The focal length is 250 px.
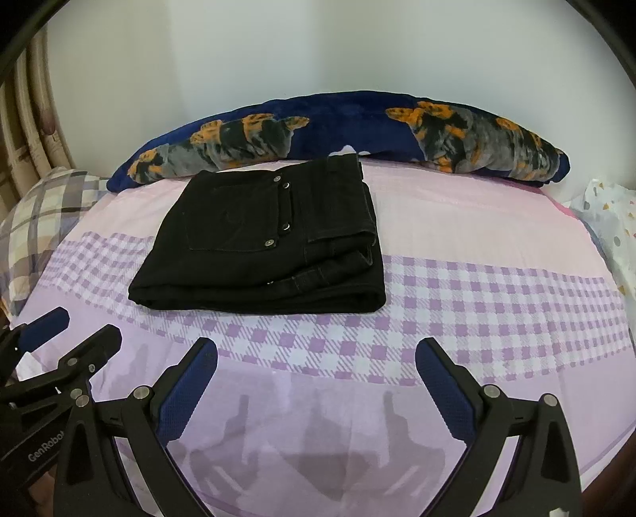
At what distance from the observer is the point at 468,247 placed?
10.10 inches

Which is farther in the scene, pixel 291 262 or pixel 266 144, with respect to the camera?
pixel 266 144

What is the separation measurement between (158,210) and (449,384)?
18.03 inches

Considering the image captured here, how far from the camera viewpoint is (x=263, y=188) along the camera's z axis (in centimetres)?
29.2

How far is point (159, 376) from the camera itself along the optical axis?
173mm

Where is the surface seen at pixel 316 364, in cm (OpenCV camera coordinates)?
(0.0, 7.4, 18.3)

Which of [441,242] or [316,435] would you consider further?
[441,242]

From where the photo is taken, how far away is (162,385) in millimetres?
67

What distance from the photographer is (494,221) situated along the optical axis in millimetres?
288

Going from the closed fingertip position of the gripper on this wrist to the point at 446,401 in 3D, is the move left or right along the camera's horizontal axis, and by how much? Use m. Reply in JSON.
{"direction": "right", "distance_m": 0.048}

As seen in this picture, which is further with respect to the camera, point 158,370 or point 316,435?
point 158,370

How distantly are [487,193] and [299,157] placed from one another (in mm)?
345

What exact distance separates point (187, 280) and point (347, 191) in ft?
0.60

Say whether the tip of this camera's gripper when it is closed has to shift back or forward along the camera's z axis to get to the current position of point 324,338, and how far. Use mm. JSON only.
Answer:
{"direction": "forward", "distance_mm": 69}

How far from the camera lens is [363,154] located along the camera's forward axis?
15.56 inches

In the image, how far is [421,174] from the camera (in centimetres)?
37.7

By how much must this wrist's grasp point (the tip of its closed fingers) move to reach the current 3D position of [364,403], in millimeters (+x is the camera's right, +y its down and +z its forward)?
(35, 62, 31)

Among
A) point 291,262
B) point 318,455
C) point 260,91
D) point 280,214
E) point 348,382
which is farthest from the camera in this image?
point 260,91

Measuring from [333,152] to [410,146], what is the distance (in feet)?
0.45

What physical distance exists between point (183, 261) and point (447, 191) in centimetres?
38.5

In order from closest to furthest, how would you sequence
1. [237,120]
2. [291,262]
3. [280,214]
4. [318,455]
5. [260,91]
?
1. [318,455]
2. [291,262]
3. [280,214]
4. [237,120]
5. [260,91]

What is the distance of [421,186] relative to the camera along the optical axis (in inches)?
13.76

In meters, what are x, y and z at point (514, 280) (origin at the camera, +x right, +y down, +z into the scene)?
(0.231, 0.012, 0.218)

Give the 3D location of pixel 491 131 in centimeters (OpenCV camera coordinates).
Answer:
(31.9, -25.3, 30.9)

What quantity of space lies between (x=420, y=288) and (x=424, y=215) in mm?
125

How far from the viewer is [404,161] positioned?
0.40 metres

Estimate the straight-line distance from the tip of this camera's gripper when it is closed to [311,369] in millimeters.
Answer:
67
